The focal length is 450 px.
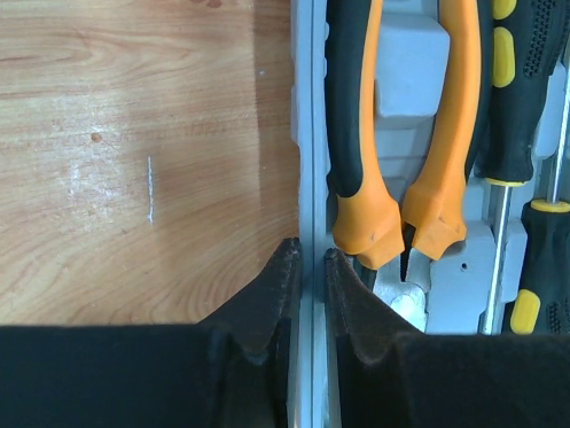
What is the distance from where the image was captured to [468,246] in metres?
0.16

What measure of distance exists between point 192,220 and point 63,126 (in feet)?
0.16

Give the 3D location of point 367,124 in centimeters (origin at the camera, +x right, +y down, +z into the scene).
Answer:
(2.4, -2.6, 13.0)

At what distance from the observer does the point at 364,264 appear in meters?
0.15

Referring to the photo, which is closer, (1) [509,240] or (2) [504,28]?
(2) [504,28]

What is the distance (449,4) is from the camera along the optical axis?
0.13 meters

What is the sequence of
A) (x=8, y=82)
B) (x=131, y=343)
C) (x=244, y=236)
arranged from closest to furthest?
(x=131, y=343)
(x=8, y=82)
(x=244, y=236)

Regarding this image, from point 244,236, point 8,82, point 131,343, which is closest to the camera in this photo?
point 131,343

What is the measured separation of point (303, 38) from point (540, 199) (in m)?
0.11

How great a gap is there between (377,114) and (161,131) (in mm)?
69

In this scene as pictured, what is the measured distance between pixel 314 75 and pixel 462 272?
90mm

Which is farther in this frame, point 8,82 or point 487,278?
point 487,278

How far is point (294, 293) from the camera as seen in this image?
10.9cm

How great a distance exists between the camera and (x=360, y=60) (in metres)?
0.12

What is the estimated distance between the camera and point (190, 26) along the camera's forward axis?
0.14m

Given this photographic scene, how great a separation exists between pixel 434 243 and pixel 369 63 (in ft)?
0.21

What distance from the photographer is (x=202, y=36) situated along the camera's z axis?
139 millimetres

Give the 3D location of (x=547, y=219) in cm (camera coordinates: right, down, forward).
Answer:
(9.8, 0.2, 16.0)

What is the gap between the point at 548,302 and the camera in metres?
0.17

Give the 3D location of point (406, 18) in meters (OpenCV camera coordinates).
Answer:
(0.038, -0.060, 0.134)

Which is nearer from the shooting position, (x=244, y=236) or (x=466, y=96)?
(x=466, y=96)

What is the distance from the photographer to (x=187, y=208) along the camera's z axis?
0.502ft
